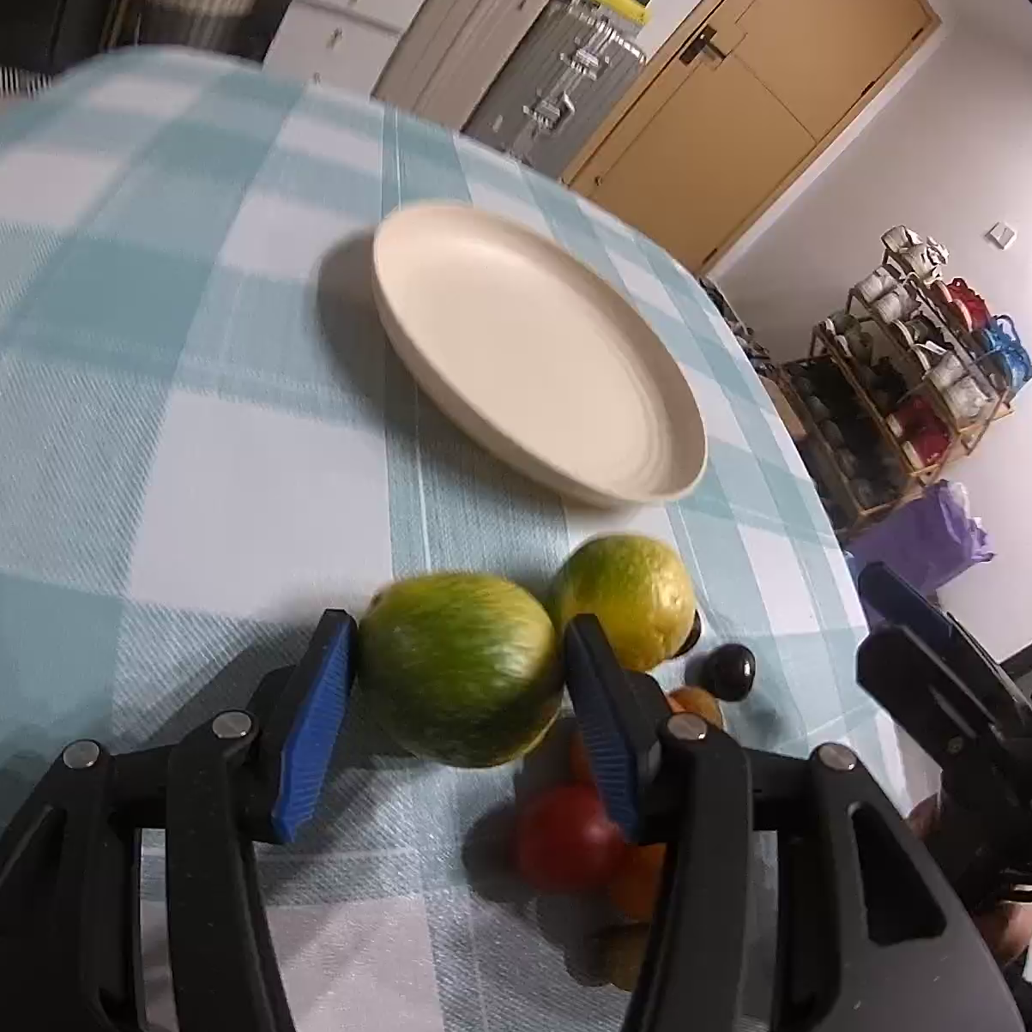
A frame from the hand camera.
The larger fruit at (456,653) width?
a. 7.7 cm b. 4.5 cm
b. 4.5 cm
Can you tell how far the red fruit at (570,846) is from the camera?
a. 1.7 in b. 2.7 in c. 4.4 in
c. 4.4 in
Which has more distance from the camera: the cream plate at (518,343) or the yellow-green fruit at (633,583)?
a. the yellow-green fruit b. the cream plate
b. the cream plate
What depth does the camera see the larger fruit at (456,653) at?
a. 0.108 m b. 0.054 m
a. 0.108 m
